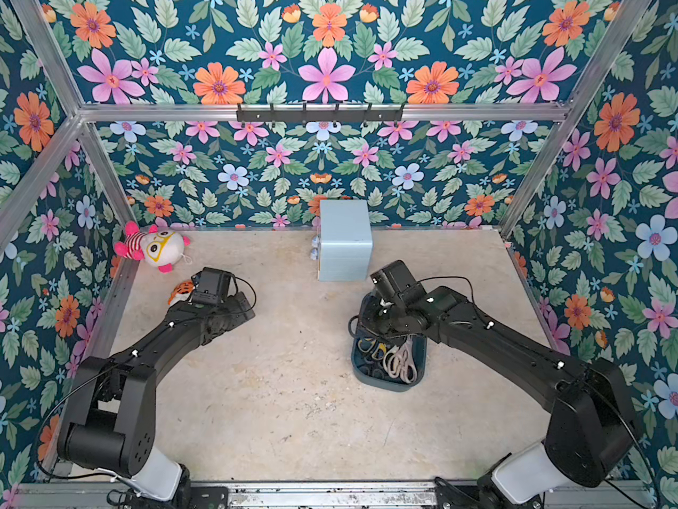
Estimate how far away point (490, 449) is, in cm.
83.0
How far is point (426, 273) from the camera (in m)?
1.133
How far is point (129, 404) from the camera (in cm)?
45.6
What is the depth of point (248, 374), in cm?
93.3
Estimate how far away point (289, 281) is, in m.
1.110
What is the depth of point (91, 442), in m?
0.454
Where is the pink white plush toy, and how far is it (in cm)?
(162, 249), 108.9 cm
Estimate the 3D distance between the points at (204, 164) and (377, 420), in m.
0.795
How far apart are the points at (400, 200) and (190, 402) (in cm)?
81.3
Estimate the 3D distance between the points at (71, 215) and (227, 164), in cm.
41.8
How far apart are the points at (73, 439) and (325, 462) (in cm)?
52.0
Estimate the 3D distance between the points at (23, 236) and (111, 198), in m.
0.363
